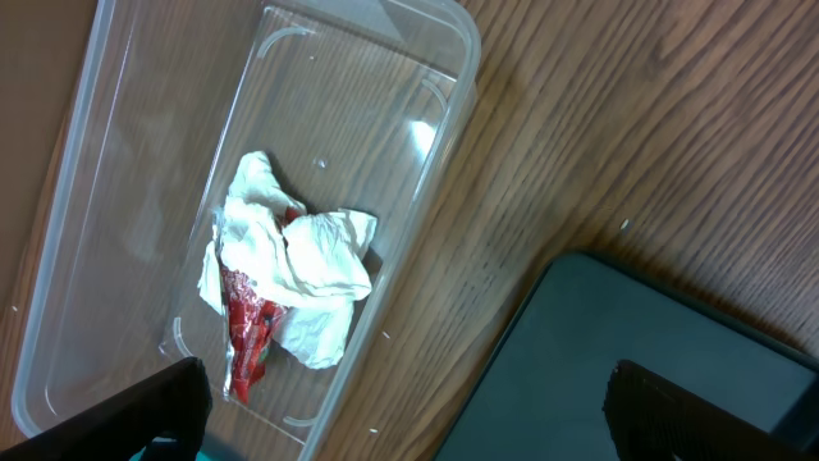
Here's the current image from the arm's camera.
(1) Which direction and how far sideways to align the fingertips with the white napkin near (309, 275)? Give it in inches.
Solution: I'd say 2.4 inches to the left.
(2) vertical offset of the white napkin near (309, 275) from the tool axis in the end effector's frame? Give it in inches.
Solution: Shift 2.5 inches down.
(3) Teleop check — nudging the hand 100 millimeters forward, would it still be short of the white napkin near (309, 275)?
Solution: Yep
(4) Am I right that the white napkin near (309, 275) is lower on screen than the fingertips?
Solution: Nope.
